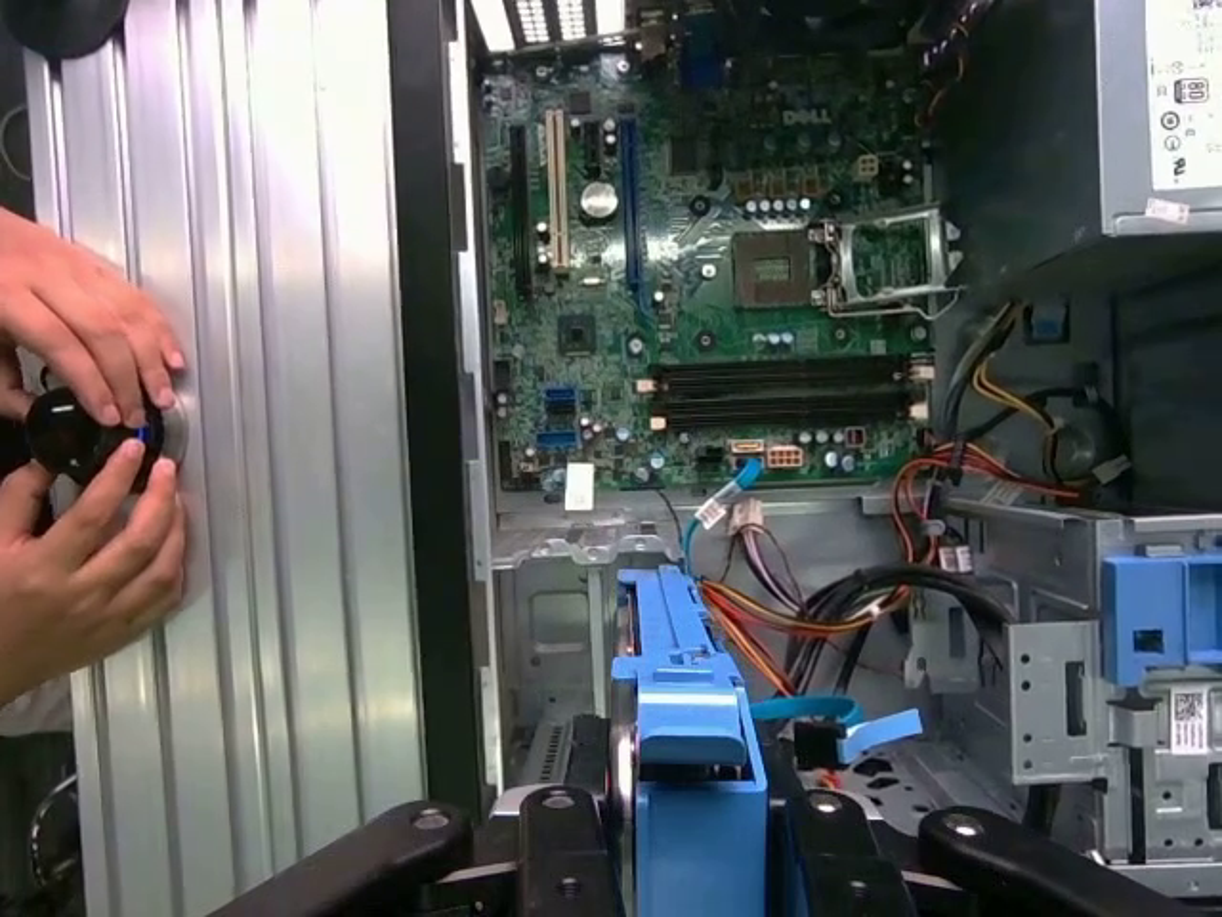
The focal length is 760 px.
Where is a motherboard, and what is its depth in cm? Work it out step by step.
Location: (673, 348)
Edge pixels: (700, 62), (714, 480)
Size in the image = sqrt((714 - 700)^2 + (480 - 62)^2) = 418 px
Actual size ≈ 23.2 cm
Depth = focal length * actual size / size in the image = 760 * 23.2 / 418 = 42.2 cm
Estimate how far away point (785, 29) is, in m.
0.357
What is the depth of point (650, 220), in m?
0.421
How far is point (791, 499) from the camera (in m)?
0.434
